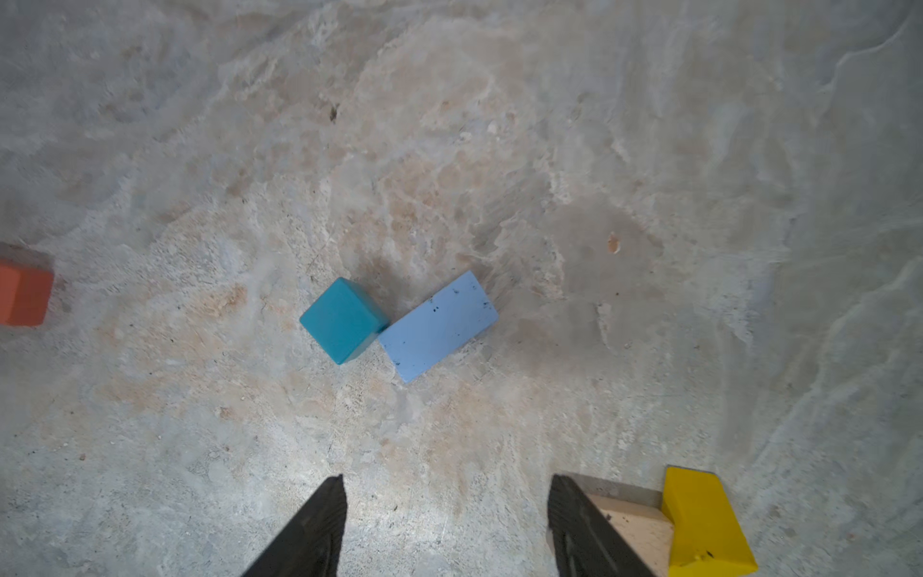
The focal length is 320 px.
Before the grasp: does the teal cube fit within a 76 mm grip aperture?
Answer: Yes
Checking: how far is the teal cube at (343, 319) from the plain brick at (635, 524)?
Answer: 181 mm
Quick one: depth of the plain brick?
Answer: 169 mm
